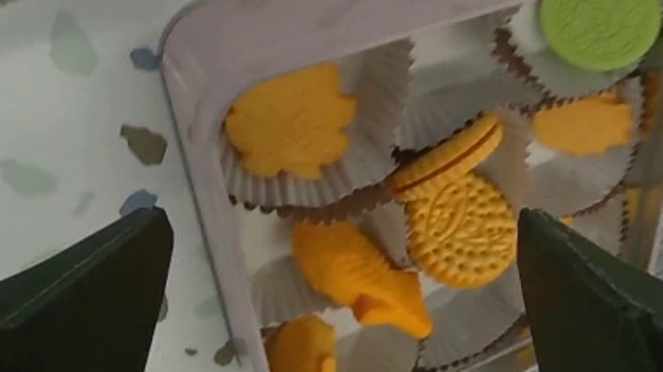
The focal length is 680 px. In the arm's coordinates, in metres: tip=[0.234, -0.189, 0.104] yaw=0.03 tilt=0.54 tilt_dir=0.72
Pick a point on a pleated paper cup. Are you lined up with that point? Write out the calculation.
Pleated paper cup: at (373, 76)
Spot straight below the gripper: (245, 80)
Gap right in the picture ≈ 0.044 m
Gap up in the picture ≈ -0.007 m
Picture right, in the arm's axes = (cos(yaw), sin(yaw)) = (cos(0.03), sin(0.03)) = (1.000, 0.030)
Picture up, in the arm's axes = (-sin(yaw), cos(yaw)) = (-0.030, 1.000)
Move = gap right · picture right + gap up · picture up = 0.044 · (1.000, 0.030) + (-0.007) · (-0.030, 1.000) = (0.044, -0.006) m
Goal = tip + move = (0.234, -0.189) + (0.044, -0.006) = (0.278, -0.195) m
Distance to move = √(0.044² + (-0.006)²) = 0.044 m
Lined up (within 0.02 m)? 0.044 ≥ 0.02, so no
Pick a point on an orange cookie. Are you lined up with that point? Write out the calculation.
Orange cookie: at (284, 128)
Spot straight below the gripper: (245, 80)
Gap right in the picture ≈ 0.011 m
Gap up in the picture ≈ -0.018 m
Picture right, in the arm's axes = (cos(yaw), sin(yaw)) = (cos(0.03), sin(0.03)) = (1.000, 0.030)
Picture up, in the arm's axes = (-sin(yaw), cos(yaw)) = (-0.030, 1.000)
Move = gap right · picture right + gap up · picture up = 0.011 · (1.000, 0.030) + (-0.018) · (-0.030, 1.000) = (0.012, -0.018) m
Goal = tip + move = (0.234, -0.189) + (0.012, -0.018) = (0.246, -0.207) m
Distance to move = √(0.012² + (-0.018)²) = 0.022 m
Lined up (within 0.02 m)? 0.022 ≥ 0.02, so no
